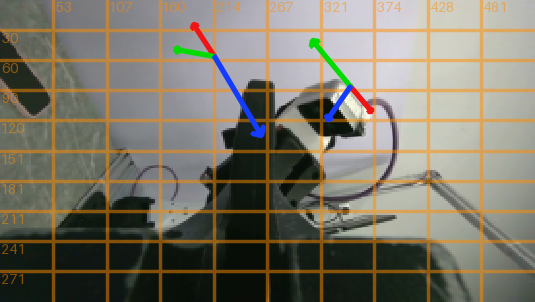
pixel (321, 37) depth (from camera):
712 mm
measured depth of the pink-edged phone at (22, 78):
468 mm
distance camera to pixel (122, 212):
508 mm
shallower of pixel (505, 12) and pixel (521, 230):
pixel (505, 12)
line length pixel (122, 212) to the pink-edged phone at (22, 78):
290 mm
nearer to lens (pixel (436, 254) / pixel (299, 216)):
pixel (436, 254)
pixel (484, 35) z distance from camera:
821 mm
